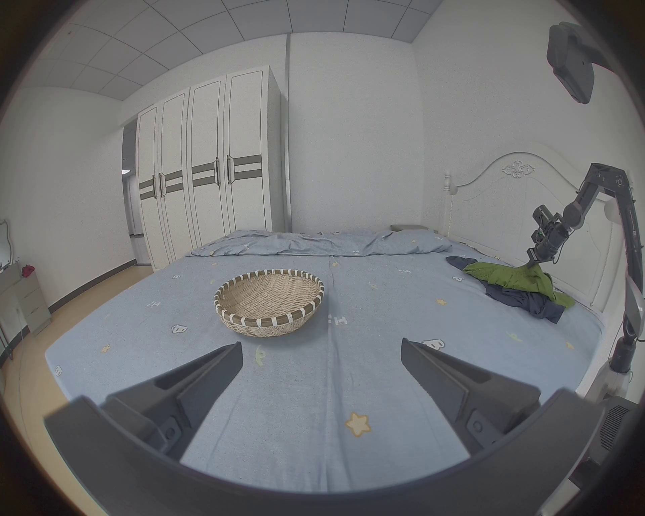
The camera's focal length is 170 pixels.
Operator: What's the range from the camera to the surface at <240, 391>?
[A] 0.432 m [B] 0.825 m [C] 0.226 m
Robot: C
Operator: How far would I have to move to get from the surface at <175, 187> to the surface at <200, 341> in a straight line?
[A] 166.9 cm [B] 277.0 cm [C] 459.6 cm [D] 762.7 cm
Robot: A
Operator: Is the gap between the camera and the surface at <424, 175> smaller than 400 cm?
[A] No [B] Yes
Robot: B
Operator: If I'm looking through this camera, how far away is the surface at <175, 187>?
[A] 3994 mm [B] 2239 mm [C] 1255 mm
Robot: C
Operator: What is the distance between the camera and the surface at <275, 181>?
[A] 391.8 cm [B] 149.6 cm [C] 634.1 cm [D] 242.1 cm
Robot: B
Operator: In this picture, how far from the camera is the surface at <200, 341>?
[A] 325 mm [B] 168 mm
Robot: A
